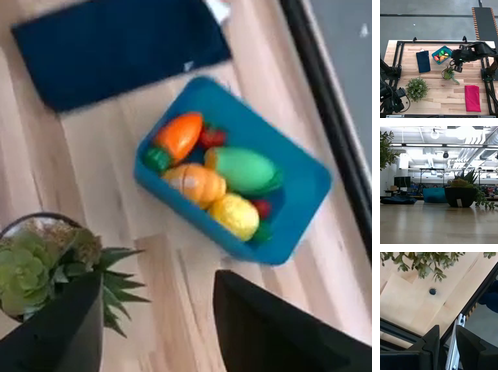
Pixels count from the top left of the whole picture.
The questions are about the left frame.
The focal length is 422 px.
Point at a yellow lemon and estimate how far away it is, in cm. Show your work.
Location: (233, 215)
Edge pixels: (218, 200), (256, 229)
Size in the image = sqrt((256 - 218)^2 + (229 - 200)^2) = 48 px
True size: about 5.1 cm
Distance from the camera = focal length * true size / size in the image = 422 * 5.1 / 48 = 44.8 cm
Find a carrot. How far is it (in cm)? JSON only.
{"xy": [181, 135], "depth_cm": 45.4}
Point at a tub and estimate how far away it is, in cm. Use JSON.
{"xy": [297, 205], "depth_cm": 46.9}
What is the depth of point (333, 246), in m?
0.50
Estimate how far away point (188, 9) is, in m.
0.51
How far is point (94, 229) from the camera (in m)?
0.45
